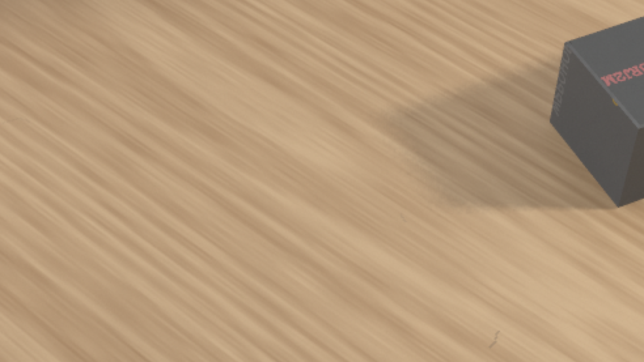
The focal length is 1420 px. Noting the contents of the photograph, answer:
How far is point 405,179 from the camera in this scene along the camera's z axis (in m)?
0.514

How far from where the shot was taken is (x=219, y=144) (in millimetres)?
525

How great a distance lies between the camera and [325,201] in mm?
507

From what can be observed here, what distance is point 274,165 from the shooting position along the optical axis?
1.700ft

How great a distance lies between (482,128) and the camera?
1.743 ft

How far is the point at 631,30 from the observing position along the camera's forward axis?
506 millimetres

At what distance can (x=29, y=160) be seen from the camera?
0.518 meters

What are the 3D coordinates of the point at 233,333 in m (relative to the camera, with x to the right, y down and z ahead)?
(-0.029, 0.051, 0.468)

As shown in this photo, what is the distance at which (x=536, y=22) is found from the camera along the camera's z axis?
570 mm

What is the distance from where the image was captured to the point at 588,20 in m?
0.571
